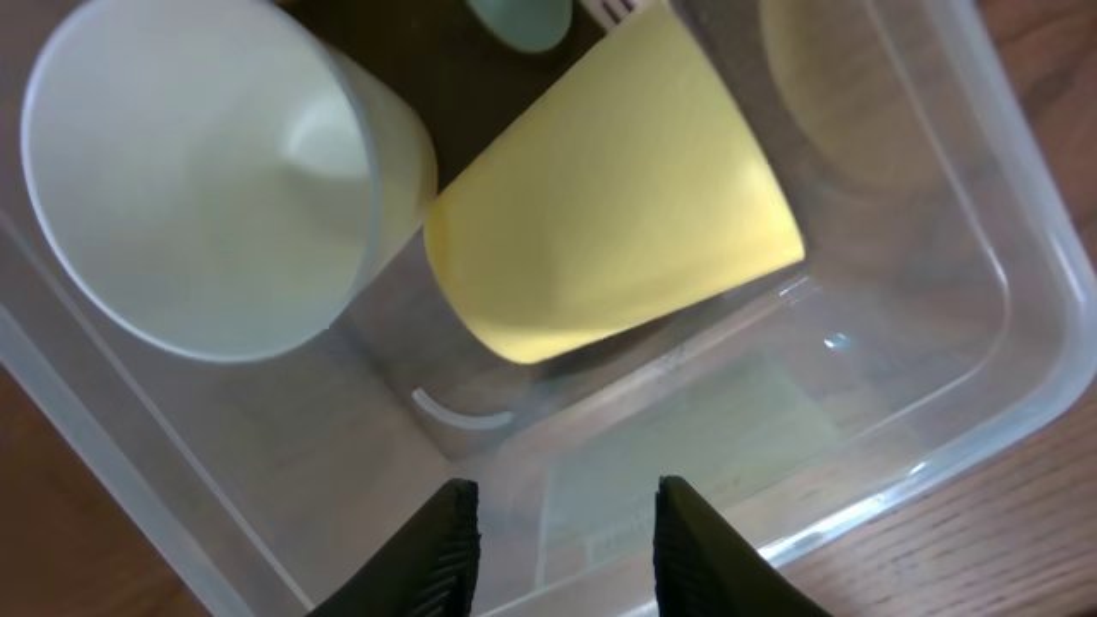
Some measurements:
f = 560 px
Input: Estimate how far from the lens the pale yellow bowl is.
Options: 26 centimetres | 13 centimetres
Output: 13 centimetres
Input: I'd like to know the width of the pale yellow bowl.
Options: 12 centimetres | 8 centimetres
Output: 8 centimetres
Input: From the camera, how far is the pale round plastic cup at (x=223, y=263)?
Options: 25 centimetres | 14 centimetres
Output: 14 centimetres
